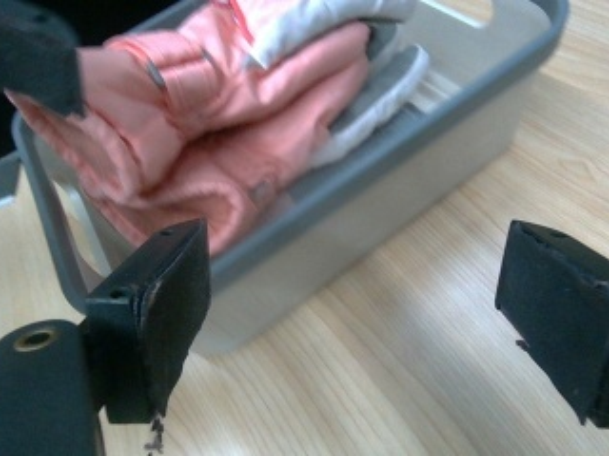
Say the depth of pixel 6,244. (Unit: centimeters)

32.0 cm.

Say the depth of pixel 421,171. (Unit: centimeters)

20.6 cm.

Say the depth of pixel 545,434. (Unit: centimeters)

17.9 cm.

Say the depth of pixel 174,413. (Unit: centimeters)

22.2 cm.

